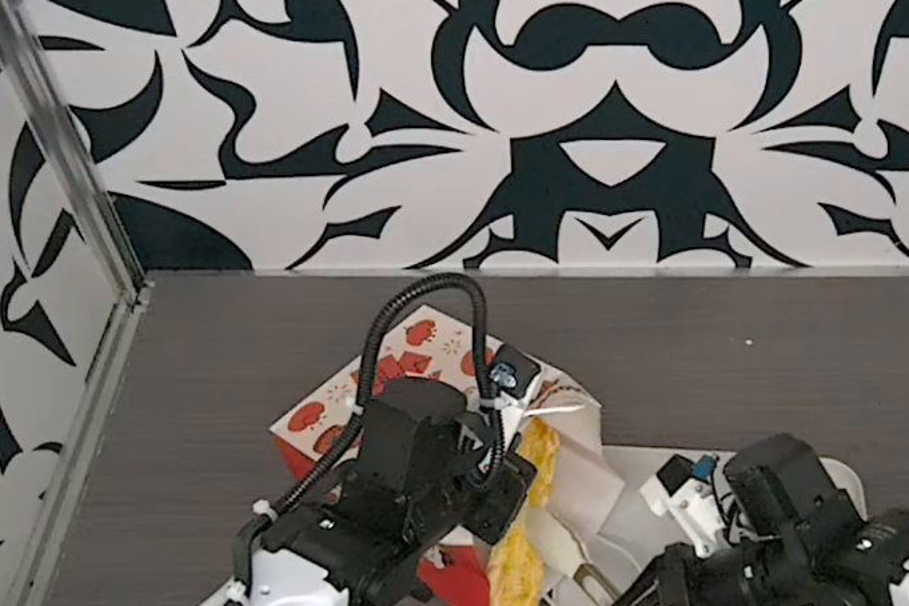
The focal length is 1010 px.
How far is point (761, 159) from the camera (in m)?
1.160
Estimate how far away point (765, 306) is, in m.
1.267
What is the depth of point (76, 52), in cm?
104.8
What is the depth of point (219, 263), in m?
1.272
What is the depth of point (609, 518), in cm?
96.8
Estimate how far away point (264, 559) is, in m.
0.579
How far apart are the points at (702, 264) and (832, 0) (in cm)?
35.7
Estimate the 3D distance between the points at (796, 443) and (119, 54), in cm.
81.0
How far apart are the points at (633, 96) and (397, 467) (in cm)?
61.8
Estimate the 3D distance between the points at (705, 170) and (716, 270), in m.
0.138
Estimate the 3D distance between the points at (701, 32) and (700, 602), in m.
0.595
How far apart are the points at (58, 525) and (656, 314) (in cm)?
71.9
